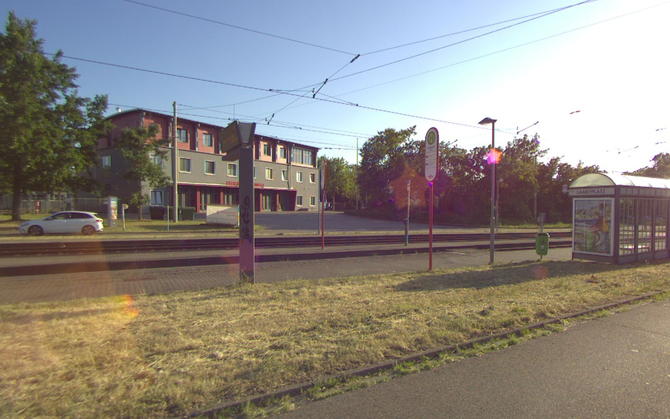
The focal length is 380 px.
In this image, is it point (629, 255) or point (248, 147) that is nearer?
point (248, 147)

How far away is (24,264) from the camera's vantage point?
34.4 feet

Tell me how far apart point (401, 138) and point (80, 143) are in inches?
1896

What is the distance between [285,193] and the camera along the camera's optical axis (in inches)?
2727

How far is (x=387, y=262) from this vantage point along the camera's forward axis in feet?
37.8

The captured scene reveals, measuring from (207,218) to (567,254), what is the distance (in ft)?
97.5

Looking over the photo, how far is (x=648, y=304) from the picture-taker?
20.8ft

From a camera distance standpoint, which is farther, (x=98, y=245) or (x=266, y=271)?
(x=98, y=245)

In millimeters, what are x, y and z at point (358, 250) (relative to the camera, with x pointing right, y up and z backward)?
(955, -1634, -15610)

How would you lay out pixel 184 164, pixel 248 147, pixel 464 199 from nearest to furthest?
pixel 248 147 < pixel 184 164 < pixel 464 199

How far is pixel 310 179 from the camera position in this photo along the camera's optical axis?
74541mm

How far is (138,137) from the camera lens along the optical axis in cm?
3425

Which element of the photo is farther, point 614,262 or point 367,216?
point 367,216

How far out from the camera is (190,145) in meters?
52.9

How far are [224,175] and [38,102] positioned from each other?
89.7ft

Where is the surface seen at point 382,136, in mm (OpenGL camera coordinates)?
(7850, 11648, -63655)

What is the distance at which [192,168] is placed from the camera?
173 feet

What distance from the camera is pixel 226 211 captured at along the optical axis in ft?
115

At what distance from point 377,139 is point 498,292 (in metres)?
54.5

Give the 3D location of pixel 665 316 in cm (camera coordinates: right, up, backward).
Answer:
(504, -156, -567)

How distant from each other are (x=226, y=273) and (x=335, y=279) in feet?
8.97

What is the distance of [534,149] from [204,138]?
175 ft

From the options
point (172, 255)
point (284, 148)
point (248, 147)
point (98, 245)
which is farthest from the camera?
point (284, 148)
